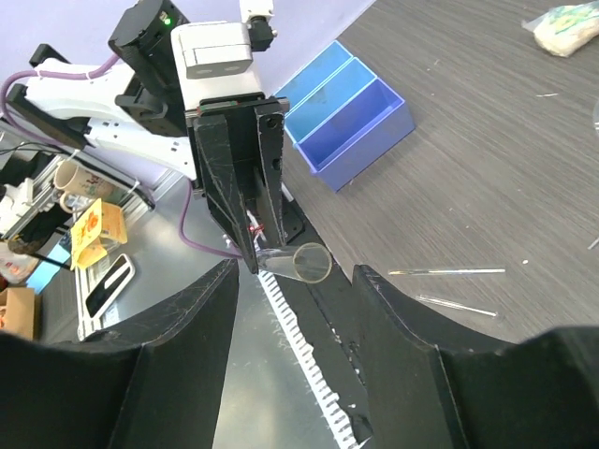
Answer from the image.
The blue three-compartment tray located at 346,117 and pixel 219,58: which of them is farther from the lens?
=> The blue three-compartment tray located at 346,117
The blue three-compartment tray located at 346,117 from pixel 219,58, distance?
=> 39.5 centimetres
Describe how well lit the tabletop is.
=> It is evenly lit, with only soft shadows.
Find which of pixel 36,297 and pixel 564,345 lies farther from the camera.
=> Pixel 36,297
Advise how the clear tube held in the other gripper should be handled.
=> Hold it with a light, steady grip so it doesn't crack or slip.
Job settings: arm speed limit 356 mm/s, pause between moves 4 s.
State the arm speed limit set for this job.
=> The arm speed limit is 356 mm/s.
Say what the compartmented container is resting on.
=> the wood-grain tabletop
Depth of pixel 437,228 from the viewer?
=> 50.3 centimetres
